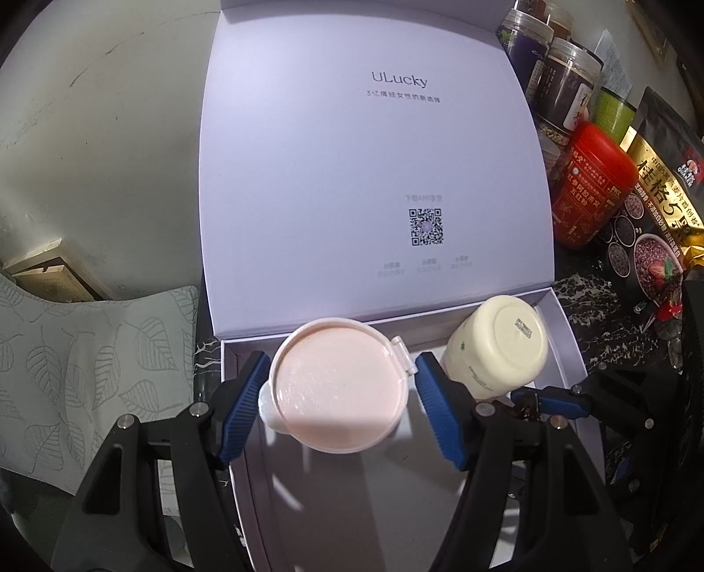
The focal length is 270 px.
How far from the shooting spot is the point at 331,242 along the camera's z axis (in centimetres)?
11.9

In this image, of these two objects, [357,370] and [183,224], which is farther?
[183,224]

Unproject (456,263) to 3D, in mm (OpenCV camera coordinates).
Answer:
(58, -10, 130)

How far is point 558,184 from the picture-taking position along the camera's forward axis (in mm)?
213

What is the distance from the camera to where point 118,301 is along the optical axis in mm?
460

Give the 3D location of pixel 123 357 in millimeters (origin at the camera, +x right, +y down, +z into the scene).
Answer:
(-437, 149, 392)

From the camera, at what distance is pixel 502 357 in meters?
0.11

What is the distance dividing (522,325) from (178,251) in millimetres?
505

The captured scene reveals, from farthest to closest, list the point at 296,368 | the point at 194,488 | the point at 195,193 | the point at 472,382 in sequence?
1. the point at 195,193
2. the point at 472,382
3. the point at 296,368
4. the point at 194,488

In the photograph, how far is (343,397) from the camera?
0.318 ft

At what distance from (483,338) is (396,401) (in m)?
0.05

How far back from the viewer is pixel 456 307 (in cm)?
13.5

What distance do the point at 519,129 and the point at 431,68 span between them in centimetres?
6.9

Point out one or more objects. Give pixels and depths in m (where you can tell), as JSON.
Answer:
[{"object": "leaf-patterned cushion", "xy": [88, 374]}, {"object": "red canister", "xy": [590, 194]}, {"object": "pink-lidded jar", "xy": [339, 387], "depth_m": 0.099}, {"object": "white gift box", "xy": [564, 327], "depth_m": 0.137}]

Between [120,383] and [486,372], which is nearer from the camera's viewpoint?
[486,372]

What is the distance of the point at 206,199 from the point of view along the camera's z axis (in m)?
0.11

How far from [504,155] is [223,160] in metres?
0.15

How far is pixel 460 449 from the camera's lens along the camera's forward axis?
6.0 cm
